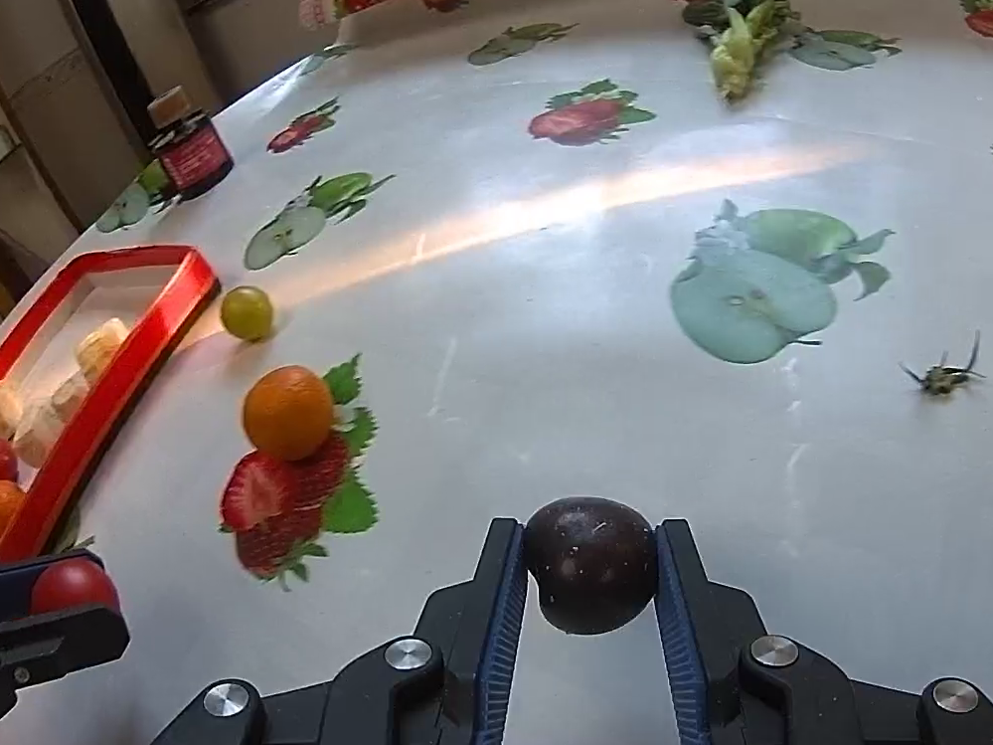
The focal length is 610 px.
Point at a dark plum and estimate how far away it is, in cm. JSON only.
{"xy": [587, 549], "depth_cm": 10.9}
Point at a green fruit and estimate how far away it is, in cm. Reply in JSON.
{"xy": [246, 307], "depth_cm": 25.1}
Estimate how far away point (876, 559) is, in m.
0.146
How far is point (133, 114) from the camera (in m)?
1.442
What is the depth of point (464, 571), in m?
0.169
